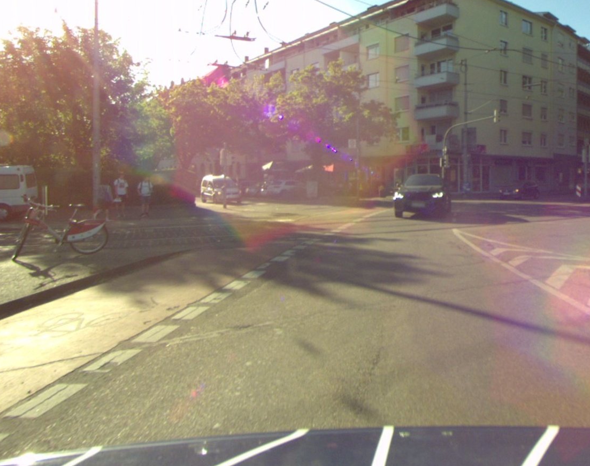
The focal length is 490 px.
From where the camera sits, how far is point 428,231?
967cm

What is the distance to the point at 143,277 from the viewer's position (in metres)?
8.75

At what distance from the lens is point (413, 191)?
59.7ft

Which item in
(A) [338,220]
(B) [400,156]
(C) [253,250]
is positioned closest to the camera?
(C) [253,250]

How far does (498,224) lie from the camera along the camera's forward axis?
35.8ft

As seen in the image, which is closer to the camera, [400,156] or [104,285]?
[104,285]

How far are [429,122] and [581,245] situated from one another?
1363 inches

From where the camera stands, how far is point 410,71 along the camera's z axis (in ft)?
131

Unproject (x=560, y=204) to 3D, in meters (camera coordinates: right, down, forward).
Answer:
(9.86, -0.99, 16.42)

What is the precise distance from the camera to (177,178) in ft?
88.8

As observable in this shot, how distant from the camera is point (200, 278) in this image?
27.7 feet

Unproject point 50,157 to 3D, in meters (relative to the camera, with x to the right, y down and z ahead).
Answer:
(-12.18, -4.06, 28.00)

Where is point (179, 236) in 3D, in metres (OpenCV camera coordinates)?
(-2.93, 0.04, 14.32)

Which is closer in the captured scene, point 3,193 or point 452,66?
point 3,193

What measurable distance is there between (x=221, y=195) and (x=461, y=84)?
20872 millimetres

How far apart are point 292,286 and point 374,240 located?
5.30m

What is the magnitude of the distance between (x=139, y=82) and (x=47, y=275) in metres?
25.1

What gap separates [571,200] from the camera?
18.2m

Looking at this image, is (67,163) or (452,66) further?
(452,66)

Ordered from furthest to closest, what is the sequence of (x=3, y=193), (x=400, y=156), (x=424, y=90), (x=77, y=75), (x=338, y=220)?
1. (x=400, y=156)
2. (x=424, y=90)
3. (x=77, y=75)
4. (x=3, y=193)
5. (x=338, y=220)

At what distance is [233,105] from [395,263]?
40.0 metres

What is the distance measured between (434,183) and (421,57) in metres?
24.9

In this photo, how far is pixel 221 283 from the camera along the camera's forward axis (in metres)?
8.07
